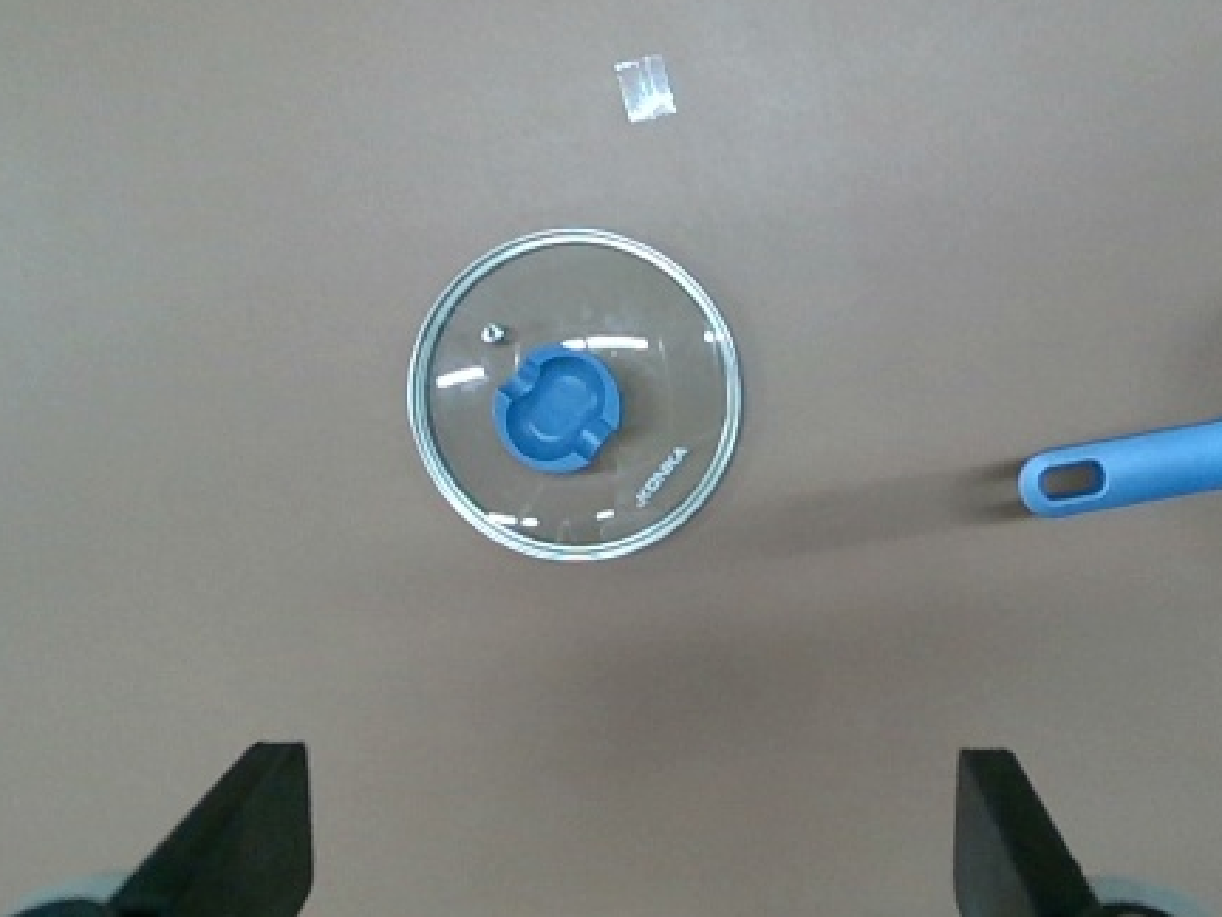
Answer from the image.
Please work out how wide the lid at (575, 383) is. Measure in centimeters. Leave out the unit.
17.0
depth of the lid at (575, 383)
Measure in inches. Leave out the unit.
20.8
